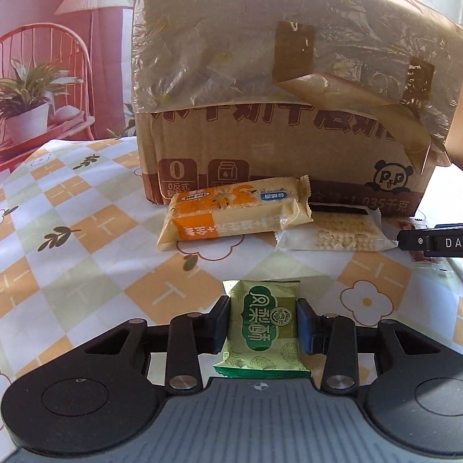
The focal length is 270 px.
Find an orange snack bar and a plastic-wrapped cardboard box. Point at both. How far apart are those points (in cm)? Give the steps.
Orange snack bar: pixel (267, 204), depth ≈ 18.9 cm
Plastic-wrapped cardboard box: pixel (342, 94), depth ≈ 17.6 cm
Difference across the image ≈ 10.5 cm
Depth difference = 18.9 − 17.6 = 1.3 cm
Distance = √(difference across the image² + depth difference²) = √(10.5² + 1.3²) = 10.6 cm
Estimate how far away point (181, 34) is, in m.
0.140
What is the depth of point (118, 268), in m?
0.184
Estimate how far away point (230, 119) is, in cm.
19.0
